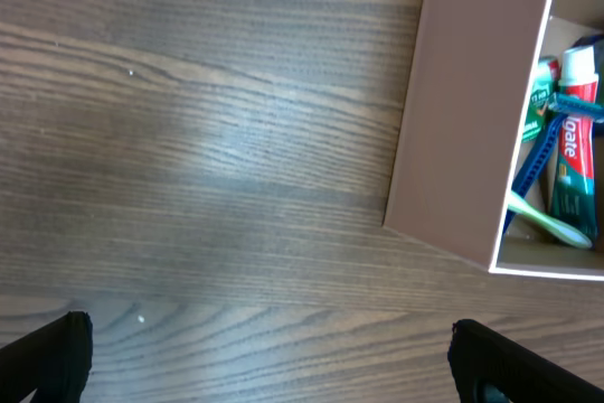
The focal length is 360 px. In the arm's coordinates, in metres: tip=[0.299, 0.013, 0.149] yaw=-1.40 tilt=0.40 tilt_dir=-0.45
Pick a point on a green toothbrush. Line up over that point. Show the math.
Green toothbrush: at (569, 235)
Where the gripper would land: (216, 221)
Error right in the image ≈ 0.278 m
Error up in the image ≈ -0.016 m
Image right, in the arm's axes = (cos(yaw), sin(yaw)) = (cos(-1.40), sin(-1.40)) = (0.170, -0.985)
Image up, in the arm's axes = (-sin(yaw), cos(yaw)) = (0.985, 0.170)
Move = error right × image right + error up × image up = 0.278 × (0.170, -0.985) + (-0.016) × (0.985, 0.170) = (0.032, -0.277) m
Goal = tip + move = (0.299, 0.013) + (0.032, -0.277) = (0.331, -0.264) m
Length of the move = √(0.032² + (-0.277)²) = 0.279 m
Lined up already (within 0.02 m)? 0.279 ≥ 0.02, so no
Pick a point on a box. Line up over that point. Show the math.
Box: at (485, 38)
Where the gripper would land: (216, 221)
Error right in the image ≈ 0.142 m
Error up in the image ≈ 0.110 m
Image right, in the arm's axes = (cos(yaw), sin(yaw)) = (cos(-1.40), sin(-1.40)) = (0.170, -0.985)
Image up, in the arm's axes = (-sin(yaw), cos(yaw)) = (0.985, 0.170)
Move = error right × image right + error up × image up = 0.142 × (0.170, -0.985) + 0.110 × (0.985, 0.170) = (0.132, -0.121) m
Goal = tip + move = (0.299, 0.013) + (0.132, -0.121) = (0.431, -0.108) m
Length of the move = √(0.132² + (-0.121)²) = 0.179 m
Lined up already (within 0.02 m)? 0.179 ≥ 0.02, so no
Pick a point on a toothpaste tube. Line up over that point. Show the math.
Toothpaste tube: at (572, 197)
Where the gripper would land: (216, 221)
Error right in the image ≈ 0.278 m
Error up in the image ≈ 0.015 m
Image right, in the arm's axes = (cos(yaw), sin(yaw)) = (cos(-1.40), sin(-1.40)) = (0.170, -0.985)
Image up, in the arm's axes = (-sin(yaw), cos(yaw)) = (0.985, 0.170)
Move = error right × image right + error up × image up = 0.278 × (0.170, -0.985) + 0.015 × (0.985, 0.170) = (0.062, -0.271) m
Goal = tip + move = (0.299, 0.013) + (0.062, -0.271) = (0.361, -0.258) m
Length of the move = √(0.062² + (-0.271)²) = 0.278 m
Lined up already (within 0.02 m)? 0.278 ≥ 0.02, so no
